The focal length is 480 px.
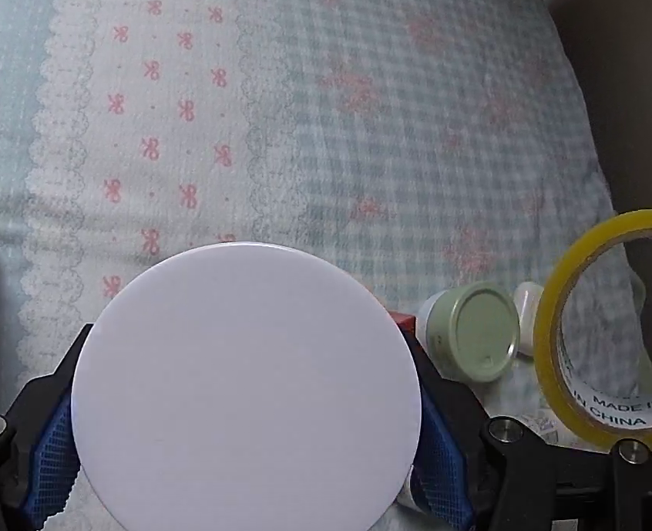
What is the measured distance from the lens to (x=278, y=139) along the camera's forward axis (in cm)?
32.3

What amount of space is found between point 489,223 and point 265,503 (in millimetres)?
351

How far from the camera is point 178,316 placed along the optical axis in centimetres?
8.8

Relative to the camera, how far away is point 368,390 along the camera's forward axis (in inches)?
3.57

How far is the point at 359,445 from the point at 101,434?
49 millimetres

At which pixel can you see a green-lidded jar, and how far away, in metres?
(478, 332), 0.313 metres

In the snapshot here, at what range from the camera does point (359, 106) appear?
1.172ft

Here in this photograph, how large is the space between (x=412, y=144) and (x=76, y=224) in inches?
10.15

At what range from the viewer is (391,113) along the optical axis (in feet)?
1.207

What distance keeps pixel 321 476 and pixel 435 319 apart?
0.805 ft

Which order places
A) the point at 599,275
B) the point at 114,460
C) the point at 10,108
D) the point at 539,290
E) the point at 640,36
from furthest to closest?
the point at 640,36, the point at 599,275, the point at 539,290, the point at 10,108, the point at 114,460

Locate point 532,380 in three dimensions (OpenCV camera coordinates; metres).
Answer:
(0.179, 0.101, 0.373)

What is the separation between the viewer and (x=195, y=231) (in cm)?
28.6

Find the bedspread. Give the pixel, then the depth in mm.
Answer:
(173, 50), 303 mm

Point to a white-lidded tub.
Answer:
(247, 409)

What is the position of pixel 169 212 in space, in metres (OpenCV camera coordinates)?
(-0.097, -0.032, 0.281)

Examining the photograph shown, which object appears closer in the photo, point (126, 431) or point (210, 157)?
point (126, 431)

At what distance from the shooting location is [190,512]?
7.8cm

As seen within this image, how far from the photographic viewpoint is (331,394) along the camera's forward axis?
8.9 centimetres
